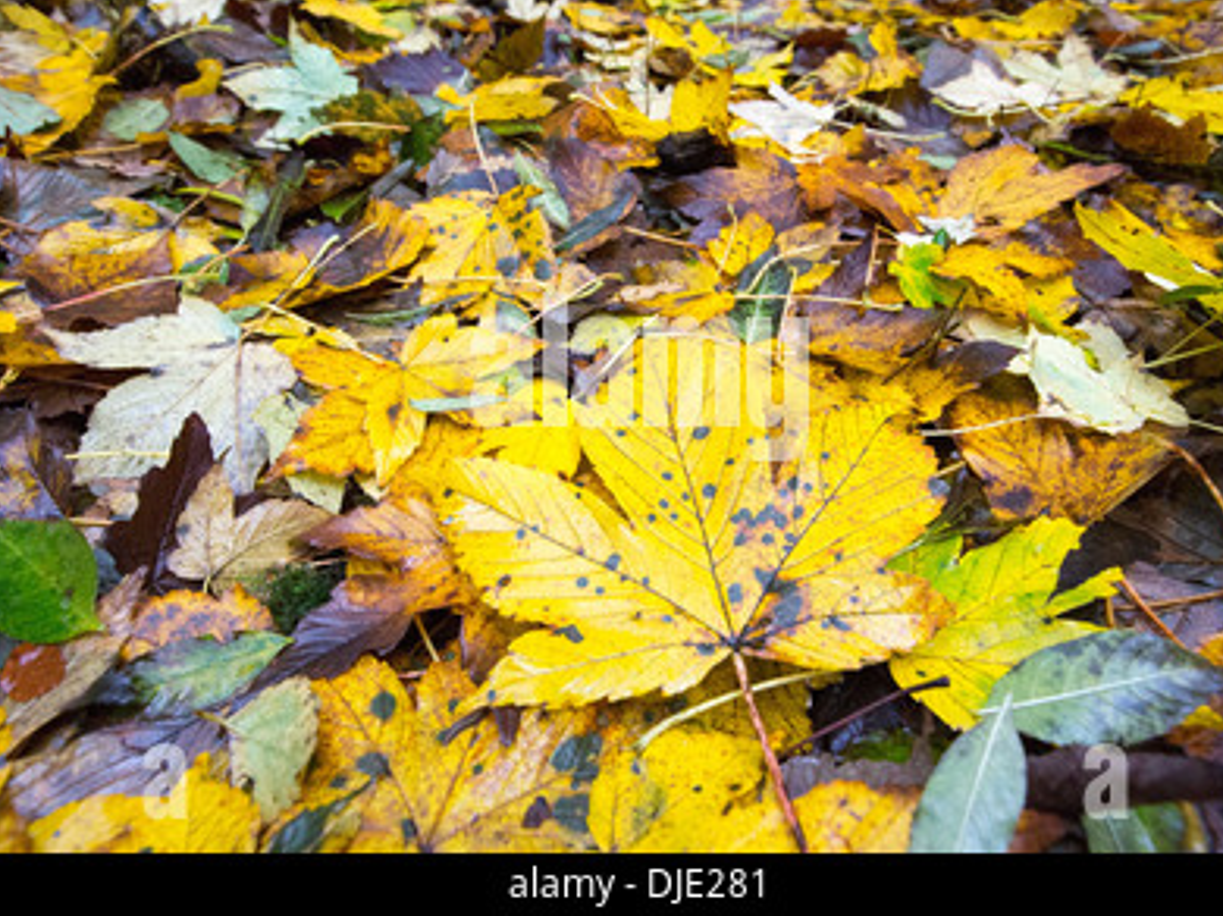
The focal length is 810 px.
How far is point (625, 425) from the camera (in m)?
0.295
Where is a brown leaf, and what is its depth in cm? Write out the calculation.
Position in the image: (1048, 456)
Opposite edges: (951, 425), (1143, 484)
Span in the image = sqrt((1143 - 951)**2 + (484 - 425)**2) = 201 px
Actual span ~ 7.4 cm
Depth = focal length * actual span / span in the image = 810 * 7.4 / 201 = 29.8 cm
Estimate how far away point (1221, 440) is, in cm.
30.0
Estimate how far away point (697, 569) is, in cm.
26.6
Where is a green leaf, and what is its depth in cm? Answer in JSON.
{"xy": [1105, 688], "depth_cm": 23.1}
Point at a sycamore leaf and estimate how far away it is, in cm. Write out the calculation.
Position in the image: (700, 541)
Opposite edges: (462, 566), (939, 503)
Span in the image = sqrt((939 - 462)**2 + (566 - 503)**2) = 481 px
Actual span ~ 15.8 cm
Depth = focal length * actual span / span in the image = 810 * 15.8 / 481 = 26.6 cm
